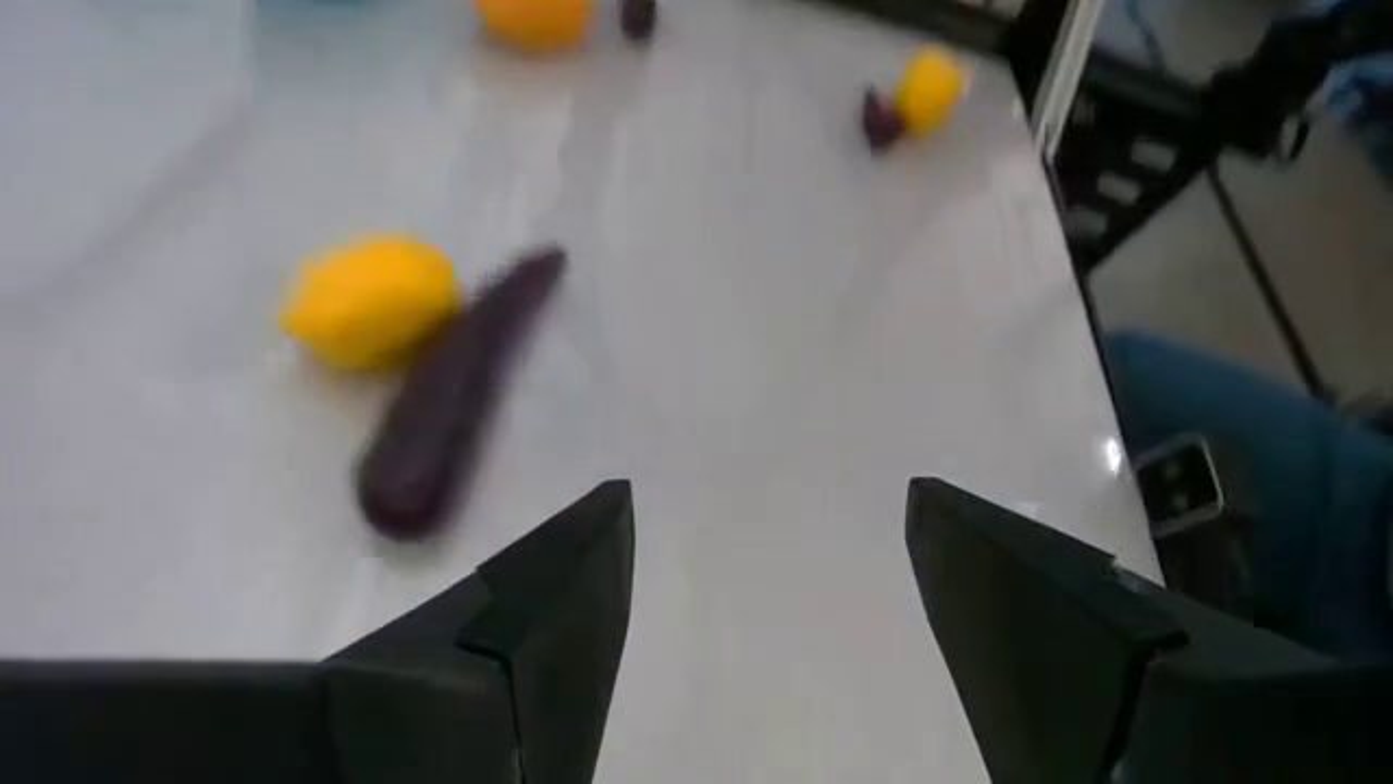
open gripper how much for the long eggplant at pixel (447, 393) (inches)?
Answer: It measures about 1.4 in.
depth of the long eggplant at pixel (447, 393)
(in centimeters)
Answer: 26.3 cm.
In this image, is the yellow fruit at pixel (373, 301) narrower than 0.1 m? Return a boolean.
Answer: true
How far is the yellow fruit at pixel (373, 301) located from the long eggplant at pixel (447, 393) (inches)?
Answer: About 1.9 in apart.
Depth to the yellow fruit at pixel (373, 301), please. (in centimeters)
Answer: It's 27.0 cm away.
